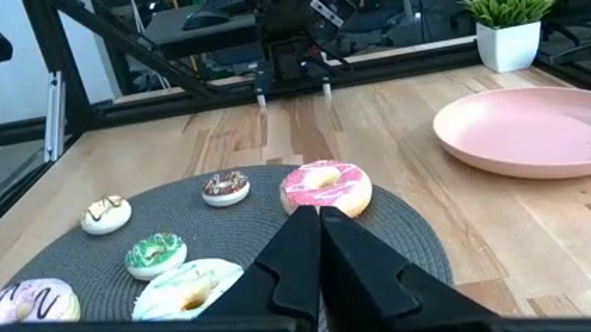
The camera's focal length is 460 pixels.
Which sits in front relative to the camera, the pink plate at (545, 132) or the point at (371, 229)? Answer in JSON.

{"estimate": "point at (371, 229)"}

Tell me how far it is between the point at (586, 268) and the pink plate at (545, 132). (Unit: inches) Answer in JSON.

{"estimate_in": 8.5}

what is distance of the point at (369, 304) to the camera
(Unit: inches) Answer in JSON.

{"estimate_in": 2.6}

Which is farther away in this picture, the point at (68, 94) or the point at (590, 118)? Answer in JSON.

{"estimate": "point at (68, 94)"}

Work out which of the point at (563, 101) and the point at (518, 297) is closer to the camera. Answer in JSON.

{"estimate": "point at (518, 297)"}

